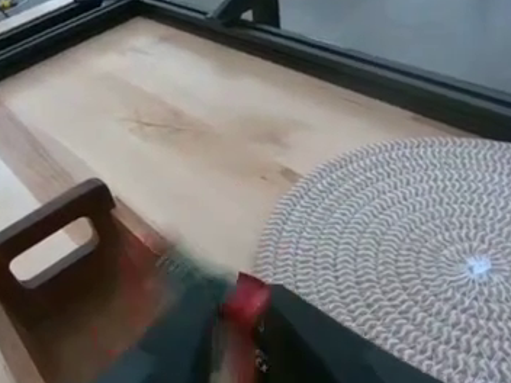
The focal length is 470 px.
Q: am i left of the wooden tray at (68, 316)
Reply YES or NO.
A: NO.
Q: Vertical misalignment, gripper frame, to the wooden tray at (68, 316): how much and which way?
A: Down 0.070m.
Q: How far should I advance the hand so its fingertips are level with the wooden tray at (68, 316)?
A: 0.104m.
